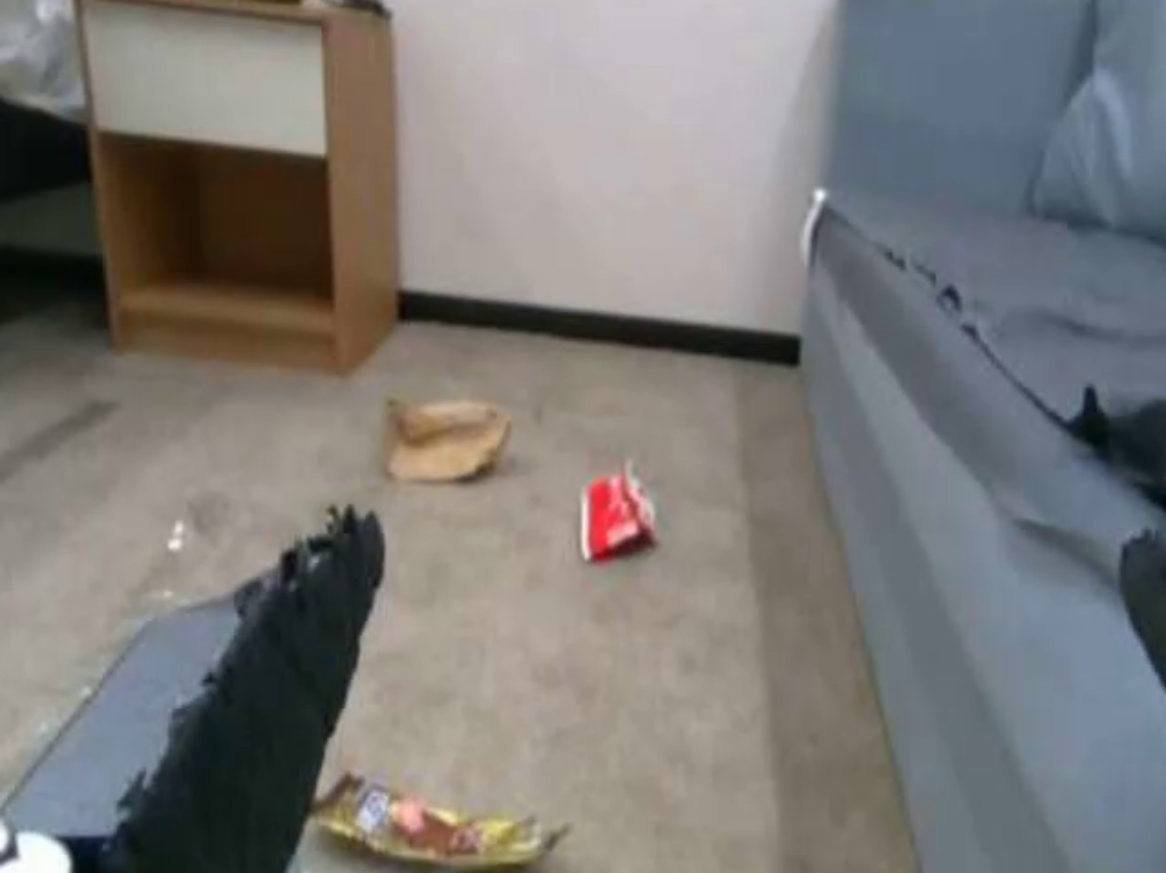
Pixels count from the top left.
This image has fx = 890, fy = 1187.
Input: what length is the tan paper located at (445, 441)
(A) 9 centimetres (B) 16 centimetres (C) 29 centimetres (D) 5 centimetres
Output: (B)
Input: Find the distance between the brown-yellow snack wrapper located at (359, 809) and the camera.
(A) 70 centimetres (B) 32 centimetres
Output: (A)
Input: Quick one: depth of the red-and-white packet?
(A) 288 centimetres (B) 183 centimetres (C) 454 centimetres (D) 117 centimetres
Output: (D)
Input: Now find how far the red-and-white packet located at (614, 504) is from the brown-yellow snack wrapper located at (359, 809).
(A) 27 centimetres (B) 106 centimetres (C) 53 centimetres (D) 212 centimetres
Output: (C)
